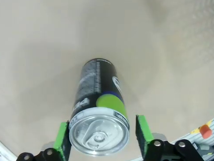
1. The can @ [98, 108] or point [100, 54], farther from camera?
point [100, 54]
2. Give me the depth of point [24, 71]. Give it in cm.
24.5 cm
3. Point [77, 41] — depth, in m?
0.229 m
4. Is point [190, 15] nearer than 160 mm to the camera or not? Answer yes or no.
no
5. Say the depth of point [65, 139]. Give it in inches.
4.6 in
